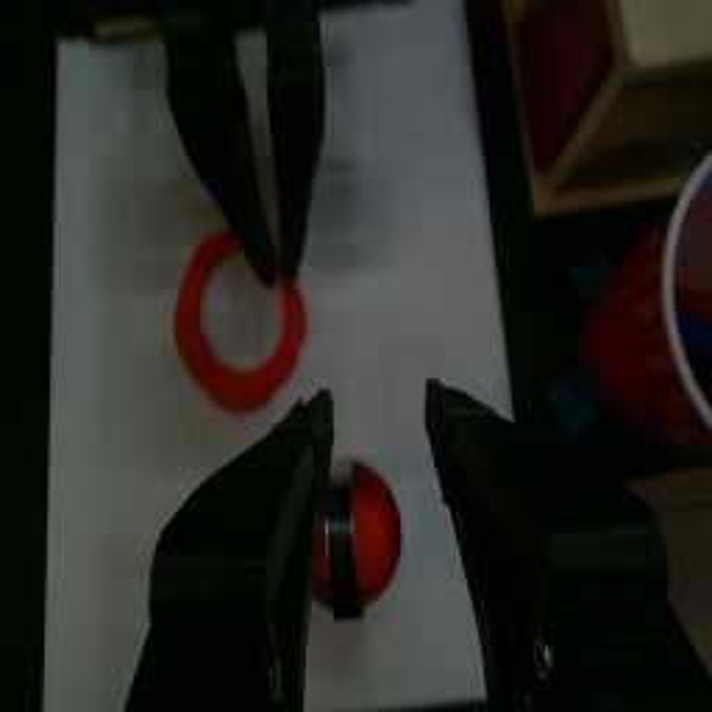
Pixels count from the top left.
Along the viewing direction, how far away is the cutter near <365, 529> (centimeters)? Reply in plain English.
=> From where the picture was taken, the cutter near <365, 529> is about 19.8 centimeters away.
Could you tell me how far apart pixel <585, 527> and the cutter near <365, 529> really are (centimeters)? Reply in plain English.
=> The estimated distance from the cutter near <365, 529> to pixel <585, 527> is 13.6 centimeters.
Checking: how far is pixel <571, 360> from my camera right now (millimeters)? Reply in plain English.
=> The estimated depth of pixel <571, 360> from the camera is 242 millimeters.
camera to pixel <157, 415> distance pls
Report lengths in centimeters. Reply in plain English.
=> Measured from the camera, pixel <157, 415> is 24.3 centimeters away.
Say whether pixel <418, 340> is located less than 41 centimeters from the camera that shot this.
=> Yes.
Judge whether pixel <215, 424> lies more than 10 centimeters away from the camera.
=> Yes.
